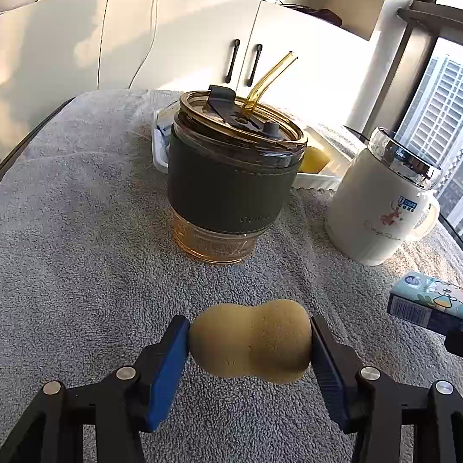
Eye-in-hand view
1. If I'm looking through this camera, how far away is the white mug at (381, 208)? Reply in plain English.
Its depth is about 20.4 cm.
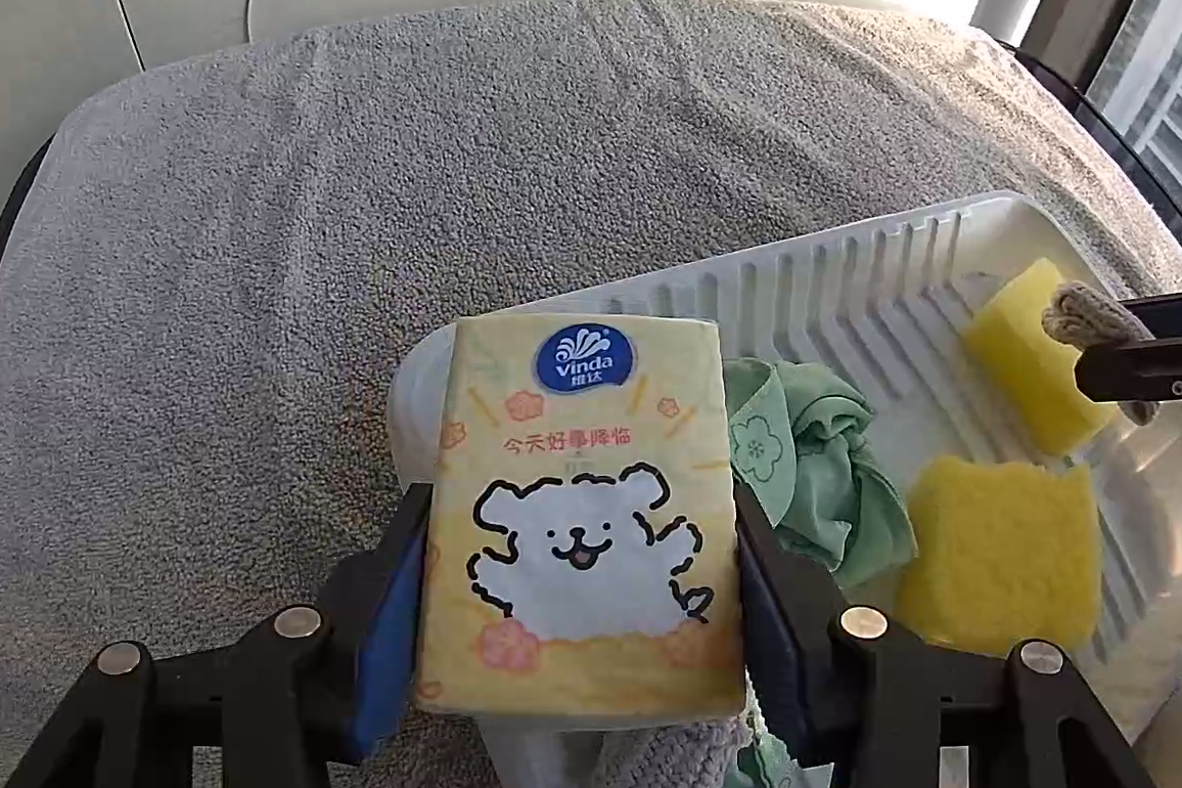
2. If I'm looking through this camera, how far away is the yellow tissue pack at (577, 520)? Reply in plain English.
Its depth is about 9.9 cm.
